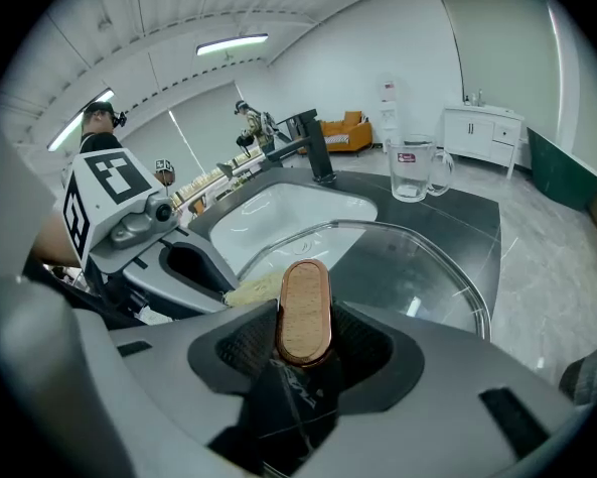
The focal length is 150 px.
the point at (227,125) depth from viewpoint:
3.188 metres
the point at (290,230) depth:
0.483 metres
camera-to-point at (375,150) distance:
2.487 metres
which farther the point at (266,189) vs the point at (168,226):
the point at (266,189)
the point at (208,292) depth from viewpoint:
0.120 metres
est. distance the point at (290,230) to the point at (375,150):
3.028 metres
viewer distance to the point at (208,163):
3.421 metres
